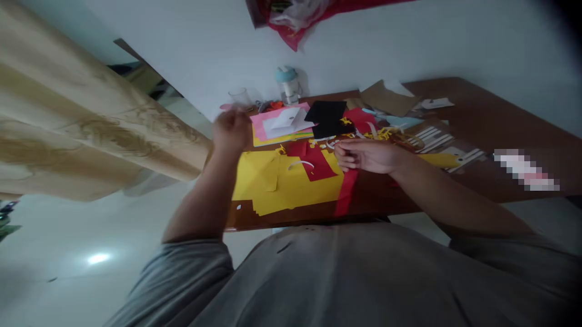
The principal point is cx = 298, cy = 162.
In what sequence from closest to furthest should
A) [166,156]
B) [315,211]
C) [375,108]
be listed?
1. [315,211]
2. [375,108]
3. [166,156]

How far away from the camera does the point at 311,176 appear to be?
47.3cm

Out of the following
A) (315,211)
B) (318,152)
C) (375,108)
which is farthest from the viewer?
(375,108)

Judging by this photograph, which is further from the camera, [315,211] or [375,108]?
[375,108]

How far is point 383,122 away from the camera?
554mm

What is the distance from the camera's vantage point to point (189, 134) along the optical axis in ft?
2.770

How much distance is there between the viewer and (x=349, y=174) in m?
0.320

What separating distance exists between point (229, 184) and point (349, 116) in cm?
55.5

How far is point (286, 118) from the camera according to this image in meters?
0.608

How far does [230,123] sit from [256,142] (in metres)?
0.311

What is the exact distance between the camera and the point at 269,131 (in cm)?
60.1

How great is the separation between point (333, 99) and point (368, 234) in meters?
0.709

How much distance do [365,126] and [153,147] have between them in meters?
1.206

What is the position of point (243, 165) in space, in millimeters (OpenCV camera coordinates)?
(-200, 14, 518)

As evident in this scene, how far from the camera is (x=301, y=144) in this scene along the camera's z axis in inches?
21.76

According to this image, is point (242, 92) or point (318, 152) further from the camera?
point (242, 92)

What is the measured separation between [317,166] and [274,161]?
0.157m

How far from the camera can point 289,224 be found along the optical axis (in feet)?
1.351

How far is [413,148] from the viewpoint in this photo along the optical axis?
466mm

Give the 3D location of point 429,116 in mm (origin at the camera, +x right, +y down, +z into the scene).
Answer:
(507, -239, 555)

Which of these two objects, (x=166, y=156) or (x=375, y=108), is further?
(x=166, y=156)

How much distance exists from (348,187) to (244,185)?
13.03 inches

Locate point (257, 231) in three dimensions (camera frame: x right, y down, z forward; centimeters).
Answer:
(-11.6, 25.5, 39.7)
